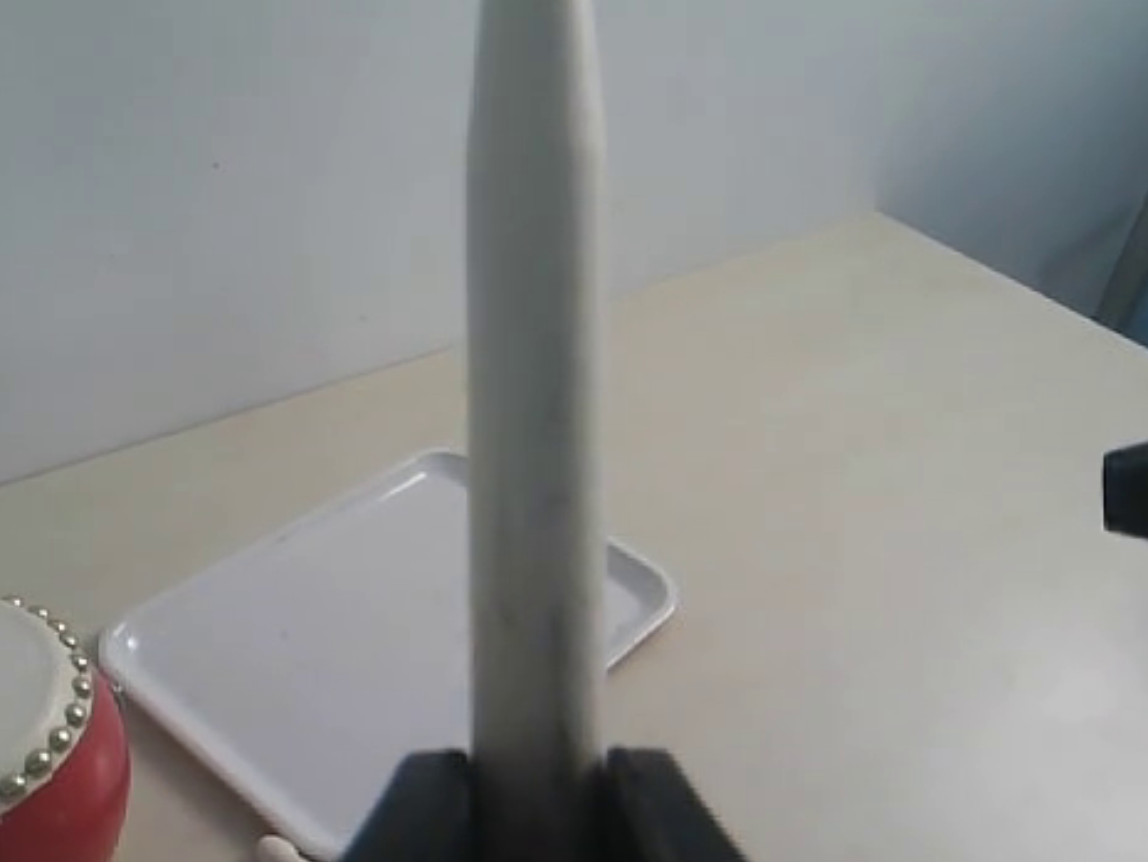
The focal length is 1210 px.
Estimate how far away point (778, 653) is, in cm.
64.3
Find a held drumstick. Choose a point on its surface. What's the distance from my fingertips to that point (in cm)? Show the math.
Where the fingertips would meet: pixel (540, 839), depth ≈ 12.0 cm
Held drumstick: pixel (534, 349), depth ≈ 10.6 cm
Forward = object depth - fingertip depth = 10.6 - 12.0 = -1.4 cm
Right of the fingertips ≈ -0.1 cm
Down from the fingertips ≈ -4.6 cm
Total distance = √(forward² + right² + down²) = √((-1.4)² + (-0.1)² + (-4.6)²) = 4.8 cm
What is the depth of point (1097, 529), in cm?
75.5
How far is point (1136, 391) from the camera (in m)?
0.888
